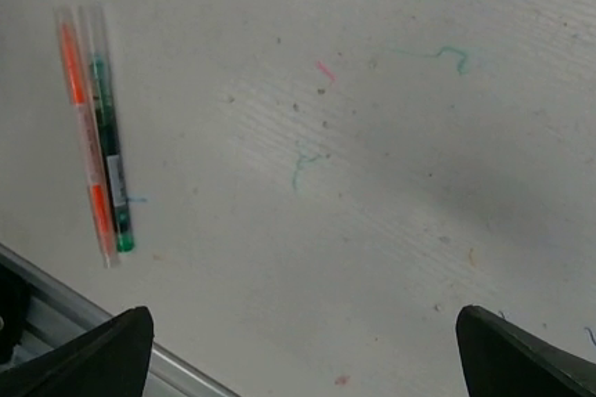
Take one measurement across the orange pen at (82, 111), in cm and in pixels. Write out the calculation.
Physical span ≈ 15.4 cm
Endpoints: (61, 7), (113, 263)
Apparent span = √((113 - 61)² + (263 - 7)²) = 261 px
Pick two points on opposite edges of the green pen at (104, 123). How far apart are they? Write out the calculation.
Physical span ≈ 14.2 cm
Endpoints: (90, 6), (121, 250)
Apparent span = √((121 - 90)² + (250 - 6)²) = 246 px
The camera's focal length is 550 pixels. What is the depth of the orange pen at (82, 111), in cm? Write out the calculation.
Depth = focal length × physical span / apparent span = 550 × 15.4 / 261 = 32.5 cm
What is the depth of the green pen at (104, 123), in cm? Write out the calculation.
Depth = focal length × physical span / apparent span = 550 × 14.2 / 246 = 31.7 cm
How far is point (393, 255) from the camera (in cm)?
27.7
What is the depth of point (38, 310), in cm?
37.5
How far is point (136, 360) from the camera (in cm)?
13.5
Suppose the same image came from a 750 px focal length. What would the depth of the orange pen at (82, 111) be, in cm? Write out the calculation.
Depth = focal length × physical span / apparent span = 750 × 15.4 / 261 = 44.3 cm
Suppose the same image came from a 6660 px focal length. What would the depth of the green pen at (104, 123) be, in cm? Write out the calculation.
Depth = focal length × physical span / apparent span = 6660 × 14.2 / 246 = 384.4 cm
